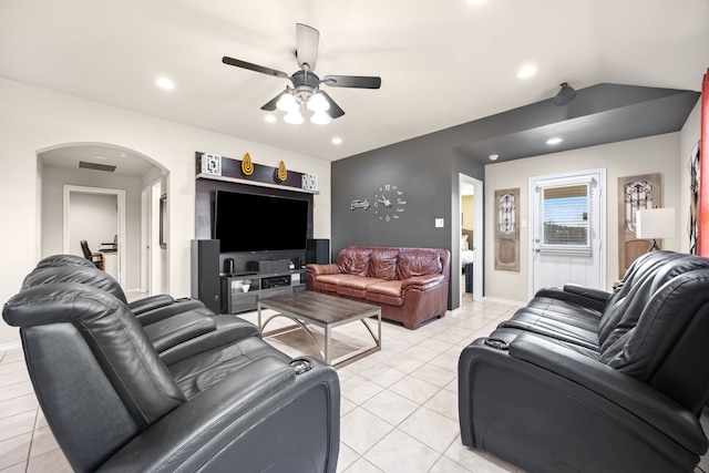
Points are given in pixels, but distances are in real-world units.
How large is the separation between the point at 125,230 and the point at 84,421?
6901mm

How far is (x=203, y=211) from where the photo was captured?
4309 millimetres

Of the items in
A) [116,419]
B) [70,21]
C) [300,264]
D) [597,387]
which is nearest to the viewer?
[116,419]

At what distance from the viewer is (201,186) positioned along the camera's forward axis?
14.0 feet

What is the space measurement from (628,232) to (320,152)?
4862 millimetres

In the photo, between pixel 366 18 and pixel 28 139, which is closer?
pixel 366 18

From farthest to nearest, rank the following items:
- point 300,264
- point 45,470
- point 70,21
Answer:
point 300,264 > point 70,21 > point 45,470

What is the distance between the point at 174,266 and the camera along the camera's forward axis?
401cm

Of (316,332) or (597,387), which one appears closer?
(597,387)

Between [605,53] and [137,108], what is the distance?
16.3 ft

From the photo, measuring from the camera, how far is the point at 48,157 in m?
4.85

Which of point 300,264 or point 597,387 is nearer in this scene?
point 597,387

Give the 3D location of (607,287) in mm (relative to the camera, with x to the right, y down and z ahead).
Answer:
(3515, 708, 3980)

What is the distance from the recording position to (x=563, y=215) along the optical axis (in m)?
4.34

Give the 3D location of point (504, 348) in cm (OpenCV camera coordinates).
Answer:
(76, 57, 145)

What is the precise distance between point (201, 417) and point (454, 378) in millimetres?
2100

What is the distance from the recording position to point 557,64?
2.66 meters

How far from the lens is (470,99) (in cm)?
334

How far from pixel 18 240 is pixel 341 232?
14.2 feet

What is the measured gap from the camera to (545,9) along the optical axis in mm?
2010

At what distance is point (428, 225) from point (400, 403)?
298cm

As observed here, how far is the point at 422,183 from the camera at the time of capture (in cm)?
461

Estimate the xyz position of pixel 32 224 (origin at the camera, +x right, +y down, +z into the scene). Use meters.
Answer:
(-3.40, -0.13, 3.03)
